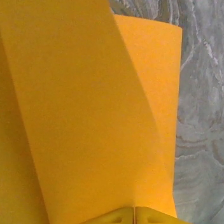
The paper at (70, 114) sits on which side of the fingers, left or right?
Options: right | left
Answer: left
